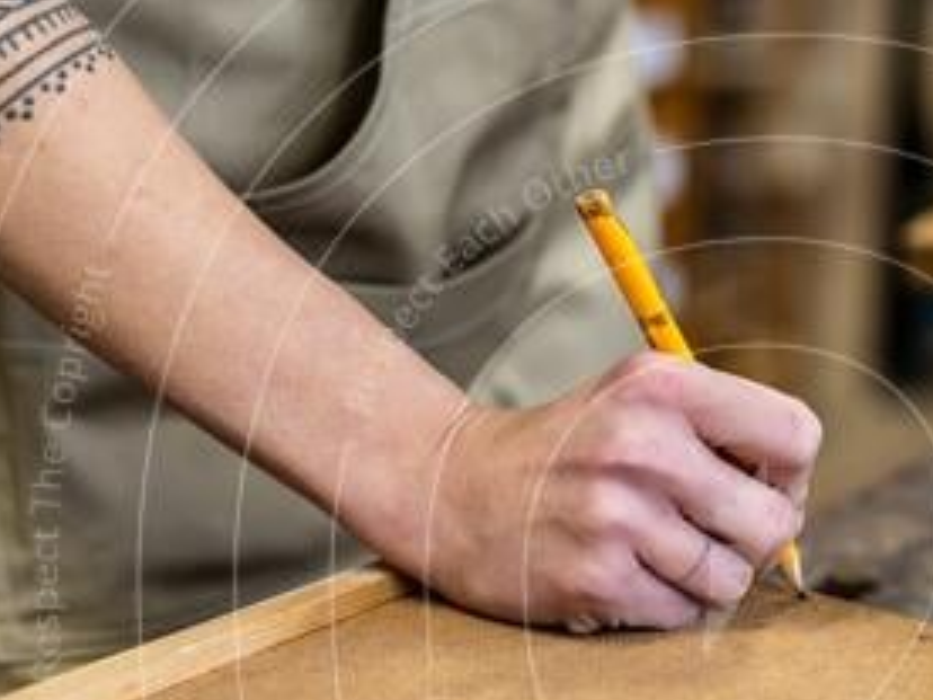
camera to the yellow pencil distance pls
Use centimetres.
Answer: Around 148 centimetres.
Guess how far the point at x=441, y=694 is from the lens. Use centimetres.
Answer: Around 137 centimetres.
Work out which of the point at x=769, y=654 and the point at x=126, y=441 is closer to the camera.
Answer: The point at x=769, y=654.
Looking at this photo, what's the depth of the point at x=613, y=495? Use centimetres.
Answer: Around 139 centimetres.
